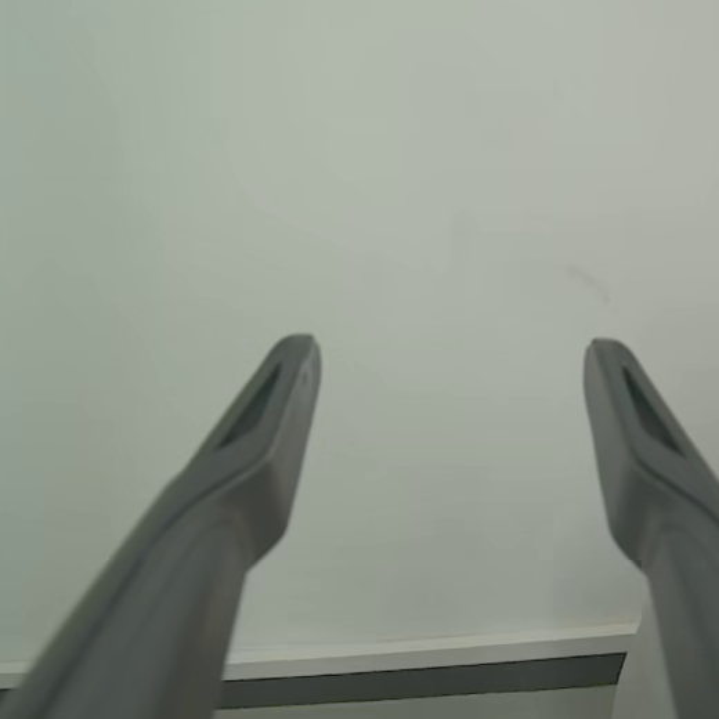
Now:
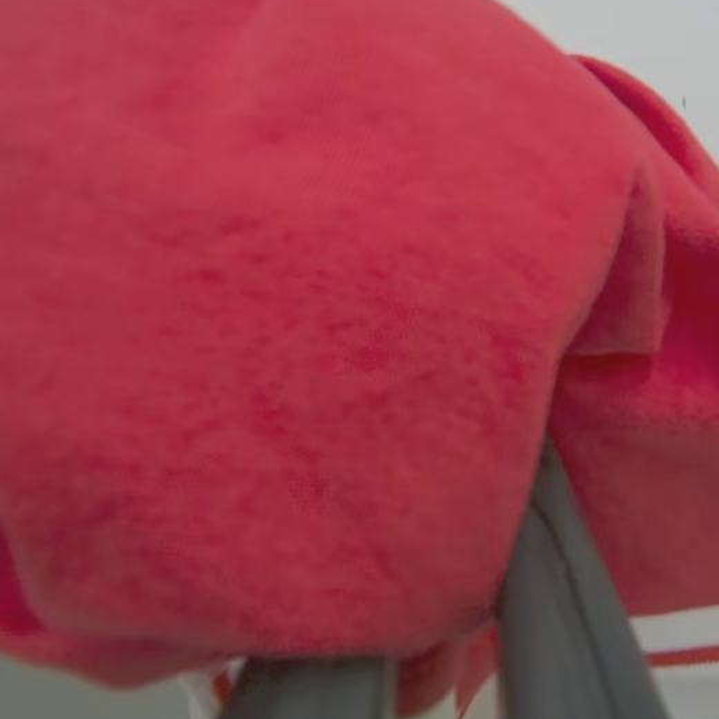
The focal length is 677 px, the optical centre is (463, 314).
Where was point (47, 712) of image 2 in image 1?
out of view
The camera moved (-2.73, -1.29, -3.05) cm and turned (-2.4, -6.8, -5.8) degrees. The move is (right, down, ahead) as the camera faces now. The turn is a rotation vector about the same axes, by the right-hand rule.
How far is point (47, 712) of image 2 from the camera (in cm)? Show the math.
Same point in image 1: out of view, so can't triangulate
Estimated depth ≈ 70.9 cm
